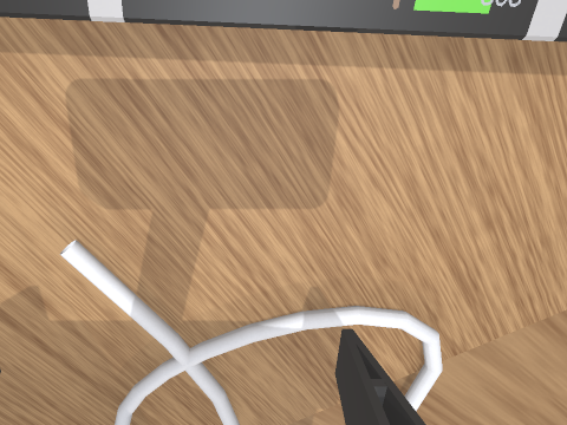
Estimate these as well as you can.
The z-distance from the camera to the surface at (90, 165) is 11.0 cm.
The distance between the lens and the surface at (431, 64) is 10.7 cm.
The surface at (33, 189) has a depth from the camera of 11.1 cm.
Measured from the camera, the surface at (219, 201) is 12.0 cm away.
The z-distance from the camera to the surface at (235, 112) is 10.7 cm.
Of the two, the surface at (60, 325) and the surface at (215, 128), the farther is the surface at (60, 325).
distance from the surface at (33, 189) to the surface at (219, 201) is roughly 5.9 cm
